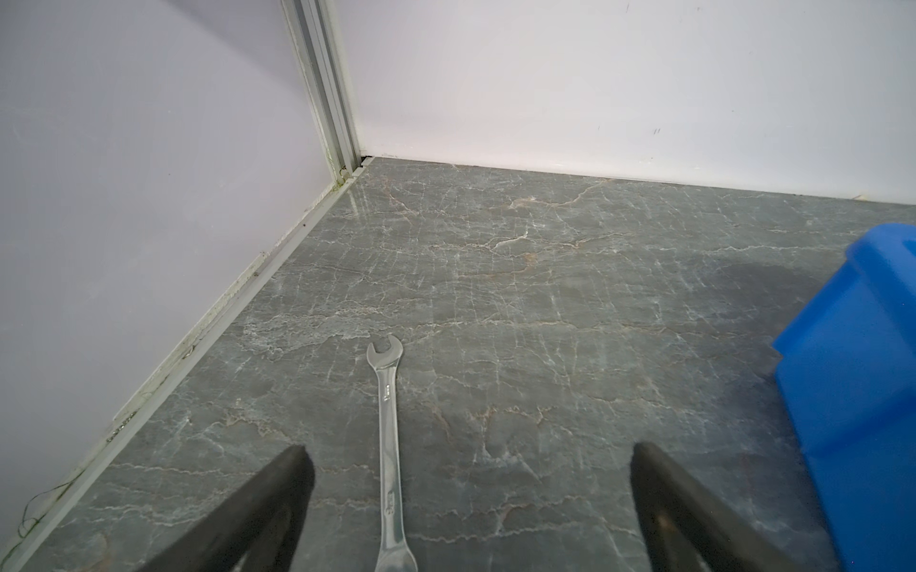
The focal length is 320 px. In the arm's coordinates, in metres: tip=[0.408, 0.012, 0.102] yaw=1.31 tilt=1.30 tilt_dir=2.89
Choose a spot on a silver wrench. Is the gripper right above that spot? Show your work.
Silver wrench: at (389, 445)
Where the gripper would land: (464, 544)
Offset right in the image ~ -0.043 m
Offset up in the image ~ 0.043 m
Image right, in the arm's axes = (cos(yaw), sin(yaw)) = (cos(1.31), sin(1.31)) = (0.258, 0.966)
Image up, in the arm's axes = (-sin(yaw), cos(yaw)) = (-0.966, 0.258)
Move = offset right * image right + offset up * image up = -0.043 * (0.258, 0.966) + 0.043 * (-0.966, 0.258) = (-0.053, -0.030) m
Target = tip + move = (0.408, 0.012) + (-0.053, -0.030) = (0.355, -0.018) m
Length of the move = sqrt((-0.053)**2 + (-0.030)**2) = 0.061 m
Lined up (within 0.02 m)? 0.061 >= 0.02, so no
